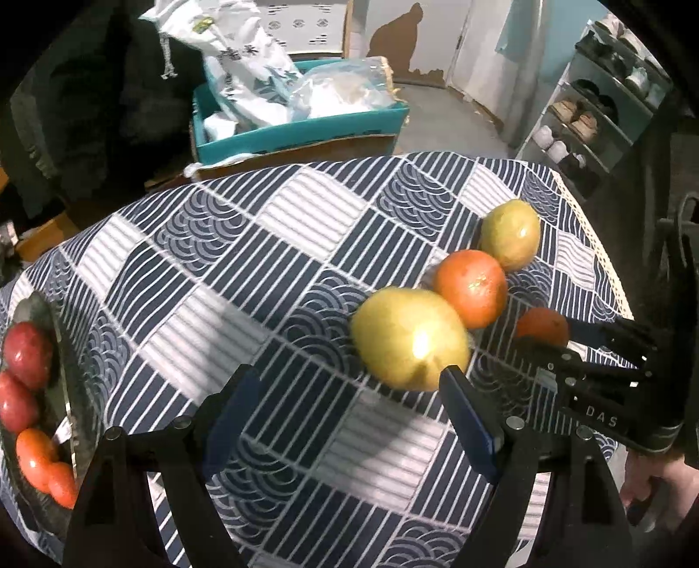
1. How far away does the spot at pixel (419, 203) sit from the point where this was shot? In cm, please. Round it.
It's 25 cm away.
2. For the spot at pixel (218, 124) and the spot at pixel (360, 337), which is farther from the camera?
The spot at pixel (218, 124) is further away.
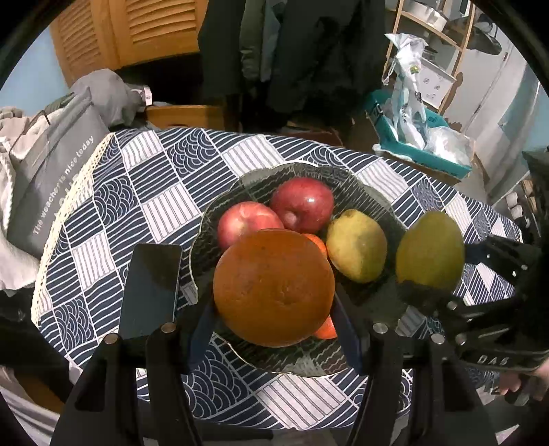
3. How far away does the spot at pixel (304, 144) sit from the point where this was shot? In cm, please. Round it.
It's 32 cm away.
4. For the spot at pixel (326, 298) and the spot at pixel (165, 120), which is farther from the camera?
The spot at pixel (165, 120) is further away.
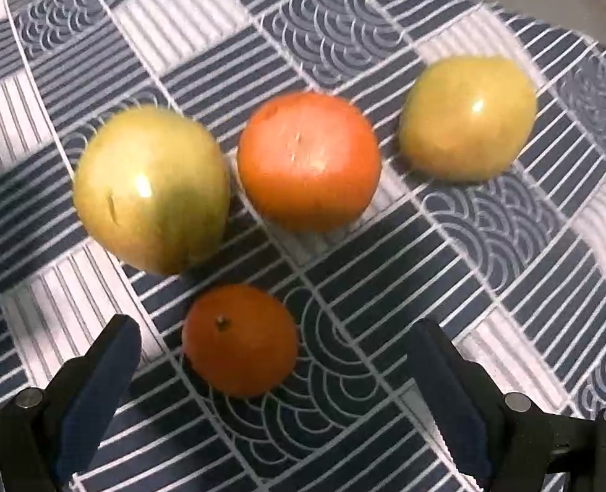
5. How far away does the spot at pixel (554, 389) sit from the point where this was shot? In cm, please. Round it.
It's 16 cm away.
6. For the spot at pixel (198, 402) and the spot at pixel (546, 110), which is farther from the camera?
The spot at pixel (546, 110) is further away.
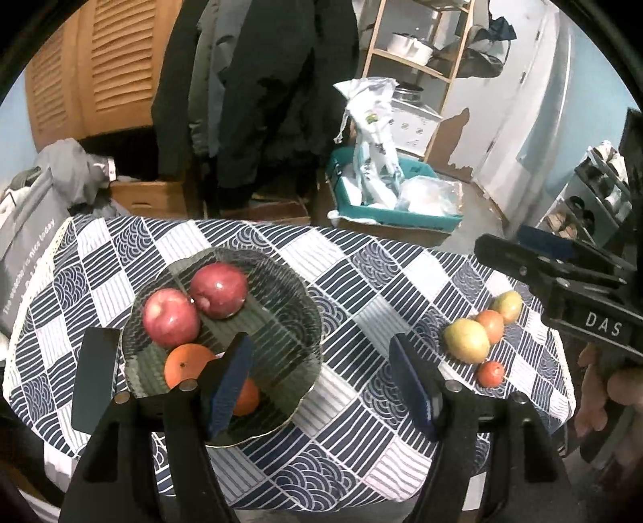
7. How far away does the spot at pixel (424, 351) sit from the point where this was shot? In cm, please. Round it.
It's 33 cm away.
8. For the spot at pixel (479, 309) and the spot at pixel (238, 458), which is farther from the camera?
The spot at pixel (479, 309) is further away.
